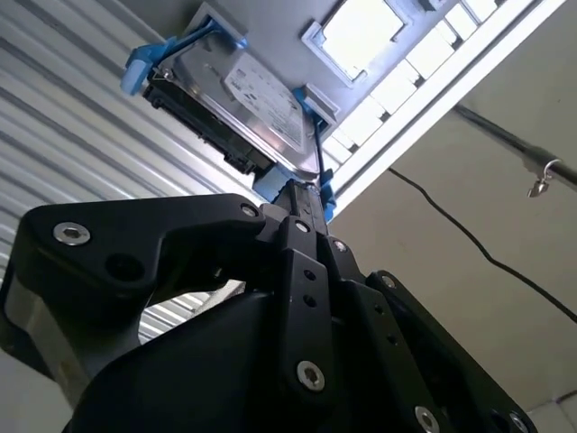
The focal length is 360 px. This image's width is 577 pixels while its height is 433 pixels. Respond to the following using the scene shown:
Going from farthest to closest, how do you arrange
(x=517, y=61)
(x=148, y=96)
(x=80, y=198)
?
(x=517, y=61)
(x=80, y=198)
(x=148, y=96)

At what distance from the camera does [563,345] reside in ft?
5.91

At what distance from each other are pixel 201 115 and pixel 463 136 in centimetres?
118.3

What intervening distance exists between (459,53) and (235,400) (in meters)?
0.32

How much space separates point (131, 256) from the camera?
74 mm

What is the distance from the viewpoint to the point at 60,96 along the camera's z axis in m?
0.31

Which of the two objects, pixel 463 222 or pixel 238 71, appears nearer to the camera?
pixel 238 71

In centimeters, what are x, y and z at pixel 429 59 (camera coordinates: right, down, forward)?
(11.8, -12.9, 29.3)

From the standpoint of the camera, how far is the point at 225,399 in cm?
6.2

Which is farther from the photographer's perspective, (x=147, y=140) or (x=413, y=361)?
(x=147, y=140)

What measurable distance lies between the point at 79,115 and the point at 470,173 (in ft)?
4.04

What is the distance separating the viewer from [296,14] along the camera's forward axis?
26.6 cm

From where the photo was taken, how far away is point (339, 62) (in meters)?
0.28

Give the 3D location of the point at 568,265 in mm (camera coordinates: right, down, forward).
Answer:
(1189, 214, 1492)

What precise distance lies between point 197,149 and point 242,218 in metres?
0.25

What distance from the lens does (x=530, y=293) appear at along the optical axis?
1600 mm

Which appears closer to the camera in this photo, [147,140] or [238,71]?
[238,71]

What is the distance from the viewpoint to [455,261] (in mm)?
1477

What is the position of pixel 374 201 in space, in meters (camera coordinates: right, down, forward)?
(0.320, -0.048, 1.306)

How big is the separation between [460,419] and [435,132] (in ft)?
3.91

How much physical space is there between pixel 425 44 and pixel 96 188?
0.33 meters

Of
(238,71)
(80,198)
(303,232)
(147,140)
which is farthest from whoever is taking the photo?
(80,198)

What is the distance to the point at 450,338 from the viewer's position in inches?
3.89
